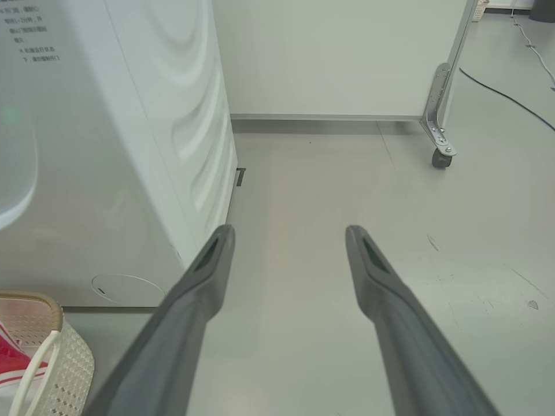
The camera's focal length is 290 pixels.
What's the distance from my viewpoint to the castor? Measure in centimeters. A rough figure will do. 78
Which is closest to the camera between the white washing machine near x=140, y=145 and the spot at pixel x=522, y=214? white washing machine near x=140, y=145
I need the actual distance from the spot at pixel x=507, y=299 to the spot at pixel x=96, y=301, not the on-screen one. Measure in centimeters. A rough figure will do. 74
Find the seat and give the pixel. No seat in this image.
